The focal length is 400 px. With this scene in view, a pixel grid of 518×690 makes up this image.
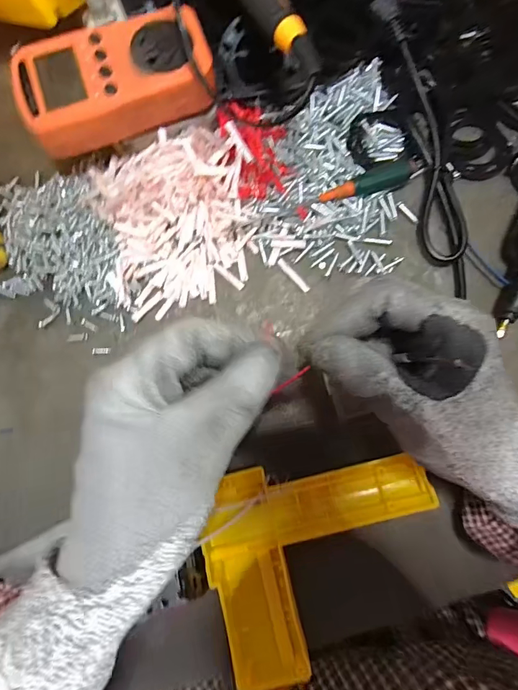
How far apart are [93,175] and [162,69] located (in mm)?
88

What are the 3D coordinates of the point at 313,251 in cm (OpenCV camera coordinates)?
(4.1, -7.1, 30.0)

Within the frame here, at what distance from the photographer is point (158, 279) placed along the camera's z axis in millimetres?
292

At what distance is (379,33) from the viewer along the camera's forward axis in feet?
0.991

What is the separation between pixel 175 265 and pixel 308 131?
14.9 centimetres

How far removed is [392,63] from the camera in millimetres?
311

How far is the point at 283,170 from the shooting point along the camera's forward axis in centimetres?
30.1

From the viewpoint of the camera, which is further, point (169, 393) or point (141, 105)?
point (141, 105)

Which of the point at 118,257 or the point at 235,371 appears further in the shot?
the point at 118,257

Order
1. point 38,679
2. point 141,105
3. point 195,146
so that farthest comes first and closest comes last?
point 195,146 → point 141,105 → point 38,679

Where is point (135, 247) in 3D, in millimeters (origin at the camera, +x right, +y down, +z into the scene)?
(-91, -72, 288)

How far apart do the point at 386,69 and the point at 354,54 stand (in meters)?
0.030

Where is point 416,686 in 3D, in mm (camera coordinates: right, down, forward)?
(87, 189, 233)

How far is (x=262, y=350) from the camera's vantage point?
0.177 m

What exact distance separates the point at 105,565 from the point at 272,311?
0.194 metres

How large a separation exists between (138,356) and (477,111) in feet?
1.089

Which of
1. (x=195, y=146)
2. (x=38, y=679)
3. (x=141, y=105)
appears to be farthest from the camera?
(x=195, y=146)

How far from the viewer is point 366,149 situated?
0.308 metres

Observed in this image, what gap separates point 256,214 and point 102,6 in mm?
193

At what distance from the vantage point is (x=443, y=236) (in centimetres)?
30.4

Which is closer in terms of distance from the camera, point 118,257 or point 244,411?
point 244,411

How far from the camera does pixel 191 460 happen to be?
0.154 meters

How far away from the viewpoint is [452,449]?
0.588 ft
